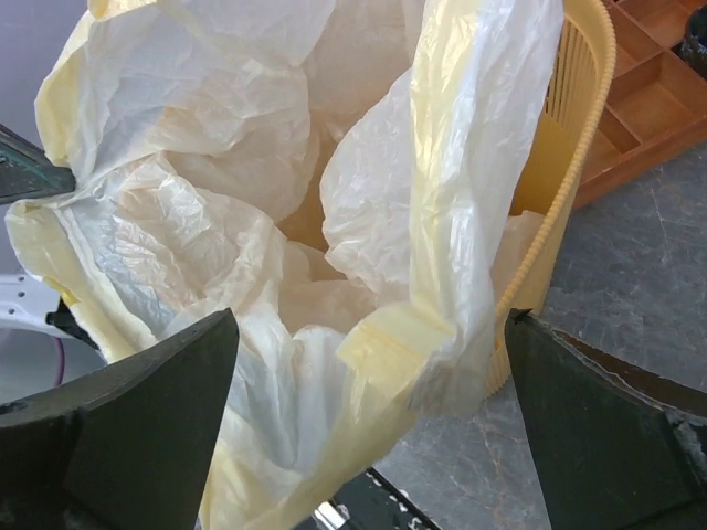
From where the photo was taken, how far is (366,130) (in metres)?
0.246

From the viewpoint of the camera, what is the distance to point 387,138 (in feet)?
0.774

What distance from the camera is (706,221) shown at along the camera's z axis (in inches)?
17.43

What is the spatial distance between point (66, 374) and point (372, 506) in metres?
0.463

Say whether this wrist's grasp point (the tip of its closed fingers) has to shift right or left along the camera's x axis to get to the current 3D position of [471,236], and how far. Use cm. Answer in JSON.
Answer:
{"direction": "right", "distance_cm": 2.5}

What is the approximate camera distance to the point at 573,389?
0.319 ft

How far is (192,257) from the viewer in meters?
0.274

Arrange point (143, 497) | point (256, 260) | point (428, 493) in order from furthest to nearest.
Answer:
1. point (428, 493)
2. point (256, 260)
3. point (143, 497)

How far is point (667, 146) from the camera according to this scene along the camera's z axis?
1.487 feet

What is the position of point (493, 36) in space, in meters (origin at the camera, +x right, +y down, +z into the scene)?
(0.035, -0.057, 0.117)

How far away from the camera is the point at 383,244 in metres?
0.236

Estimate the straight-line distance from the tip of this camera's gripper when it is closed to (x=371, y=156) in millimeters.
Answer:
118

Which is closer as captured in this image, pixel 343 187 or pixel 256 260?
pixel 343 187

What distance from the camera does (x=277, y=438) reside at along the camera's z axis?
0.548 feet

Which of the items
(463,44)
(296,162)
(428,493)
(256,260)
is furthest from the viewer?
(428,493)

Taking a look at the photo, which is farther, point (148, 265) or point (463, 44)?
point (148, 265)

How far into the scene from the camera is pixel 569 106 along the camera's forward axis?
28.4 cm

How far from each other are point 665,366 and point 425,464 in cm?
23.6

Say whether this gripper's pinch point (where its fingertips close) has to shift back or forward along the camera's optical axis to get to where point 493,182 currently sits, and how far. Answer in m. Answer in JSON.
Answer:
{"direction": "back", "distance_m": 0.024}

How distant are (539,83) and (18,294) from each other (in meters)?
0.527

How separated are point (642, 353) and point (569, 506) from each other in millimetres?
390

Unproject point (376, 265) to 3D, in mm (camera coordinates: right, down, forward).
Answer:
(12, 0, 239)

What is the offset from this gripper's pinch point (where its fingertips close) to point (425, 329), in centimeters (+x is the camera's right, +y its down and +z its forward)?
(1.4, 0.0, -2.2)

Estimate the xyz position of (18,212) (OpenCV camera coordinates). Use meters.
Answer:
(-0.182, -0.029, 0.267)

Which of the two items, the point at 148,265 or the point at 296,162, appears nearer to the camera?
the point at 148,265

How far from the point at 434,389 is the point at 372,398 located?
0.055 feet

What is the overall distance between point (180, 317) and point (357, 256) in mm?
93
